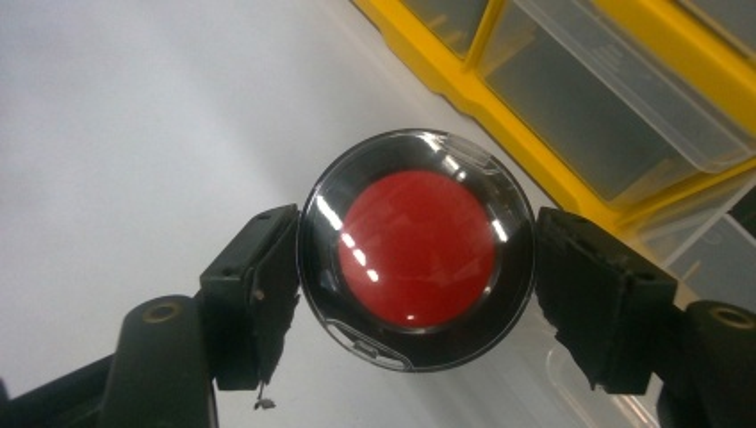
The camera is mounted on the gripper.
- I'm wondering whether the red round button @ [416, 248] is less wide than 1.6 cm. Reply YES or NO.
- NO
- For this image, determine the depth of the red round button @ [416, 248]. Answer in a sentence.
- The camera sees the red round button @ [416, 248] at a depth of 8.3 cm.
